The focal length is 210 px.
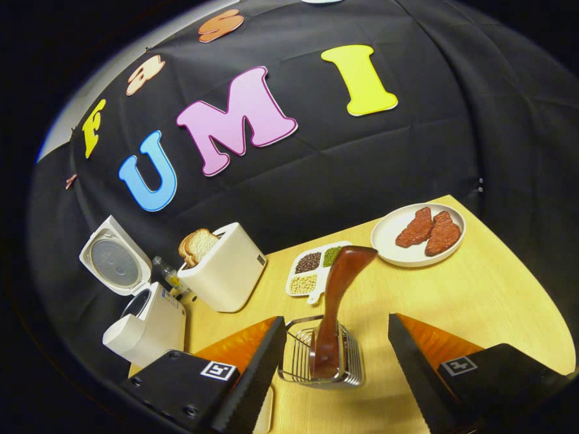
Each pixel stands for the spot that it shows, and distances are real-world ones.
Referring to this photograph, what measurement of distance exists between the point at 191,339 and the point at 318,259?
441mm

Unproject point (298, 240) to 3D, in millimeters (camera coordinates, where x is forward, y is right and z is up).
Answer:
(714, 31, -94)

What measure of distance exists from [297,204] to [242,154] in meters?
0.251

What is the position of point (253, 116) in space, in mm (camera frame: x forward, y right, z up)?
(544, -123, 339)

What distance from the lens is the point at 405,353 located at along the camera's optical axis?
80mm

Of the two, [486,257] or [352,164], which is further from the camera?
[352,164]

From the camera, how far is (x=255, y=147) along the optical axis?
0.591 metres

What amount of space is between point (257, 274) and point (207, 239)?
166 millimetres

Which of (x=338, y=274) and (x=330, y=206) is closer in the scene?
(x=338, y=274)

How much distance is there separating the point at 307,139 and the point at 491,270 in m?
0.566

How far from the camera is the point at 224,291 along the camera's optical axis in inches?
16.78

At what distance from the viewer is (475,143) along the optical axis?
42.9cm

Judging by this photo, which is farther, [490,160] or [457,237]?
[490,160]

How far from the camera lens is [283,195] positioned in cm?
64.5

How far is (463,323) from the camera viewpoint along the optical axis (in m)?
0.164

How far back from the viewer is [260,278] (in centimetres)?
53.1

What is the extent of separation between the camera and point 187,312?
1.835ft

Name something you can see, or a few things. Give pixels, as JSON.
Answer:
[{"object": "smooth wooden spoon", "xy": [338, 301]}, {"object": "wire chopstick holder", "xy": [321, 360]}]
